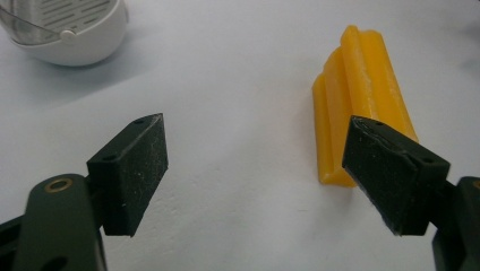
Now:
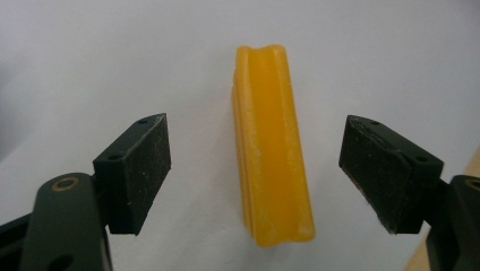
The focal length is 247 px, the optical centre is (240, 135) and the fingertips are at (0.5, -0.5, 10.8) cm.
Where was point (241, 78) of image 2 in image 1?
[349, 50]
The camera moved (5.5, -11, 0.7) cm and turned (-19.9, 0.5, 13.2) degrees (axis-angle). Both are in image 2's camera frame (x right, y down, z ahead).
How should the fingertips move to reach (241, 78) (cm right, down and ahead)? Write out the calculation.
In image 1: (349, 50)
Lens distortion: small
With the camera's turn undone = (349, 50) rotated by (19.9, -0.5, -13.2) degrees = (333, -94)
Shift in y = -94 - 78 = -172 px
Pixels from centre = -94 - 135 = -229 px
Depth = (focal length * move down - pixels from centre * move ahead) / shift = (247 * (-11) - (-229) * 0.7) / (-172) = (-2717 - (-160.3)) / (-172) = -2556.7 / (-172) = 14.9 cm
Right of the camera = (x - centre x) * depth / focal length = (241 - 240) * 14.9 / 247 = 0.1 cm
Down from the camera = (y - centre y) * depth / focal length = (78 - 135) * 14.9 / 247 = -3.4 cm
Offset = (right, down, depth) - fingertips = (0.1, -3.4, 14.9) - (0.5, -0.5, 10.8) = (-0.4, -2.9, 4.1) cm
If I closed now, would that point be between the fingertips? no
